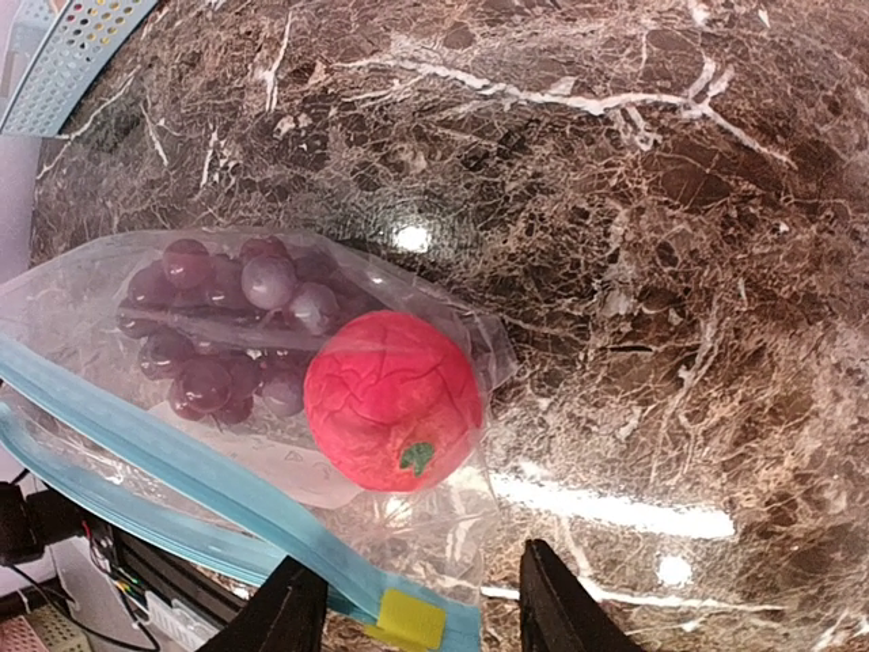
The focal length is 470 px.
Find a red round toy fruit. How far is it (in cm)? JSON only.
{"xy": [394, 406], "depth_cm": 14.7}
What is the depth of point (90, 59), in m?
0.33
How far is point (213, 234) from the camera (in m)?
0.27
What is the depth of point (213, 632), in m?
0.32
